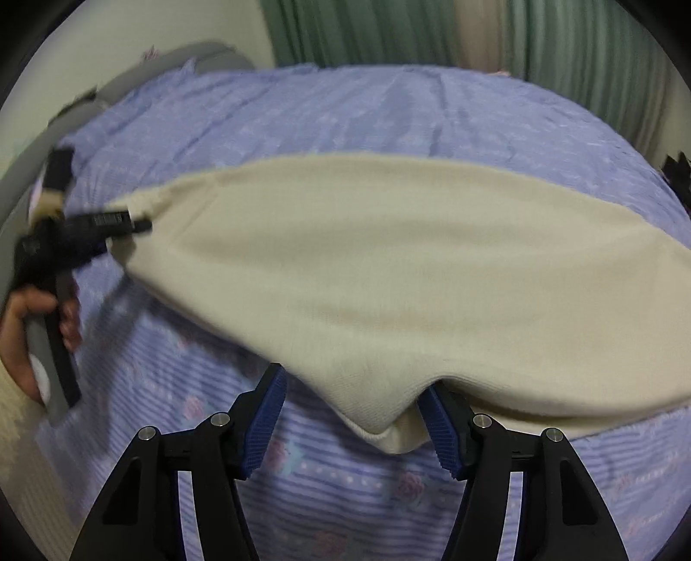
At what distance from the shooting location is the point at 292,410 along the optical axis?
5.90 inches

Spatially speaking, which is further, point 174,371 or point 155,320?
point 155,320

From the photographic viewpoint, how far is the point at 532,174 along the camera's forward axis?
238 millimetres

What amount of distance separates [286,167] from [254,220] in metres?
0.08

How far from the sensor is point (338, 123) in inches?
13.66

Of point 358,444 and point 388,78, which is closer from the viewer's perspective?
point 358,444

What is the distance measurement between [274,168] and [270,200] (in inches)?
2.02

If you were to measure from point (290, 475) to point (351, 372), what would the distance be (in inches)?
3.00

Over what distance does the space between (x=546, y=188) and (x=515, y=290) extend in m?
0.16

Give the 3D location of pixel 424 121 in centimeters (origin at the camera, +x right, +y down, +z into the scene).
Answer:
(11.2, -26.1, 32.5)

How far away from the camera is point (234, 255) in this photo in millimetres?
204

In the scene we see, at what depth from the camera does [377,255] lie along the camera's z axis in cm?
18.5

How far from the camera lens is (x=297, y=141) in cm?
33.0

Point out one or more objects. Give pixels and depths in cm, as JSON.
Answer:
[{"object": "pants", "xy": [388, 276], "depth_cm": 17.4}, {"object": "bed", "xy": [302, 496], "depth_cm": 12.0}]

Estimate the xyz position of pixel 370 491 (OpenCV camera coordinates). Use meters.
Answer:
(0.011, 0.106, 0.118)

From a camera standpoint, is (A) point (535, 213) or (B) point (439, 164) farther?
(B) point (439, 164)

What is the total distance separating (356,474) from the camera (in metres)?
0.12

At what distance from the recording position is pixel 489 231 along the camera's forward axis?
0.19 meters
